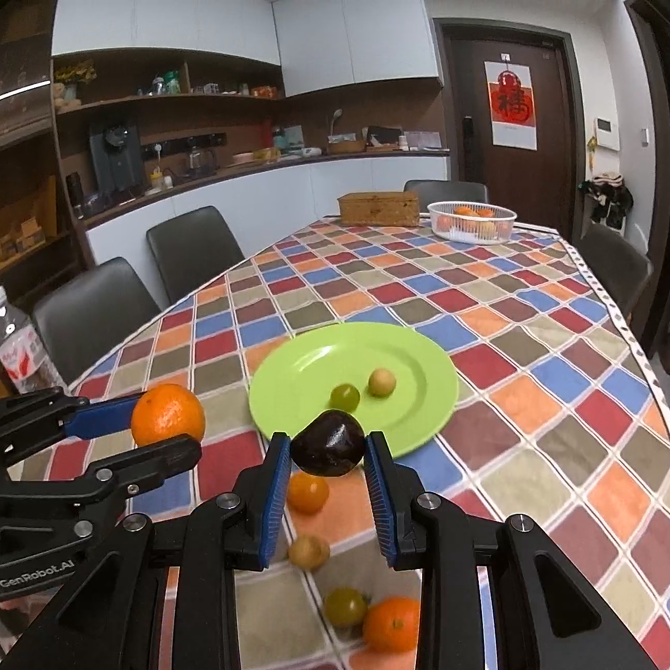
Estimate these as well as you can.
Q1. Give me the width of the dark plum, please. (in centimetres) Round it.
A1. 3

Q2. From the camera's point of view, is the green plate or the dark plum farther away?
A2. green plate

